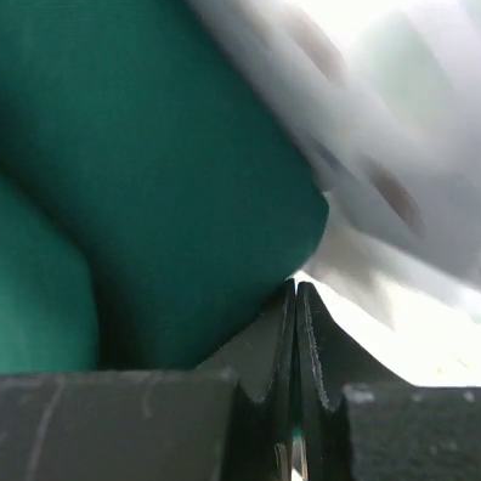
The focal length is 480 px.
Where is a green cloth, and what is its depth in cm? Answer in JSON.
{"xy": [52, 46], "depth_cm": 10.0}
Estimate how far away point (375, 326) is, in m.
0.233
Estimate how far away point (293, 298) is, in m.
0.126
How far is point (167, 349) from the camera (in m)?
0.116
